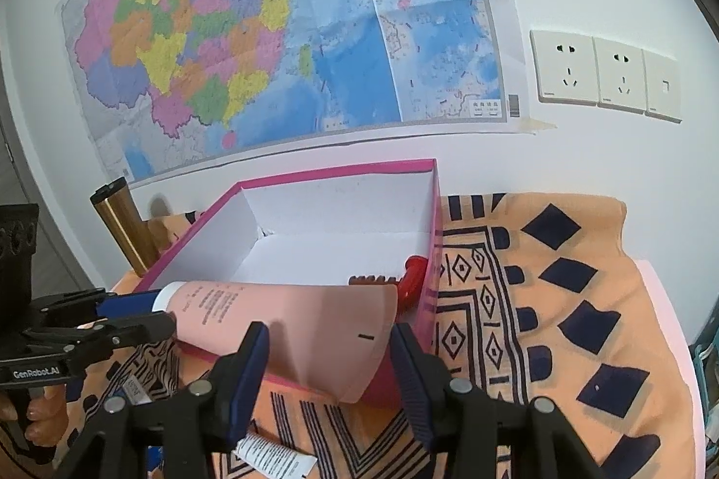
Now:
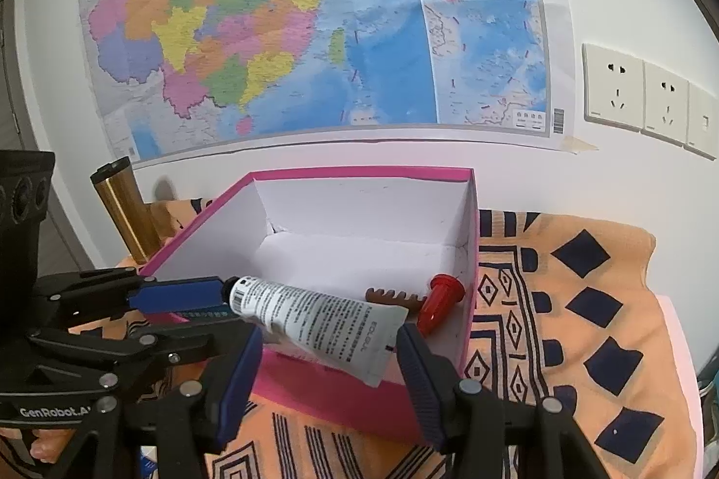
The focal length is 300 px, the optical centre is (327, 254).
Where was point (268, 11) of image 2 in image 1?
[241, 33]
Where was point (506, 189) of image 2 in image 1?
[470, 174]
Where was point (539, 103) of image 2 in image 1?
[493, 91]
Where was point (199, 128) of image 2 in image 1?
[188, 145]
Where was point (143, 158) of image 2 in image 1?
[137, 178]
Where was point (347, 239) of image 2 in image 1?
[330, 235]
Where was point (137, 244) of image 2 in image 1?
[138, 259]
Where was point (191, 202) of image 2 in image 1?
[185, 216]
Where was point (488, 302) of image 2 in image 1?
[462, 279]
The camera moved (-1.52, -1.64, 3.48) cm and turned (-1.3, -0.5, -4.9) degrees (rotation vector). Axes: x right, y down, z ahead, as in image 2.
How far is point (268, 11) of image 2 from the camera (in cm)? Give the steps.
Match in image 1: (241, 33)
Lens distortion: too large to triangulate
Depth: about 28.1 cm
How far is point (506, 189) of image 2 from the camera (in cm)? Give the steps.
Match in image 1: (470, 174)
Lens distortion: too large to triangulate
Depth: about 30.0 cm
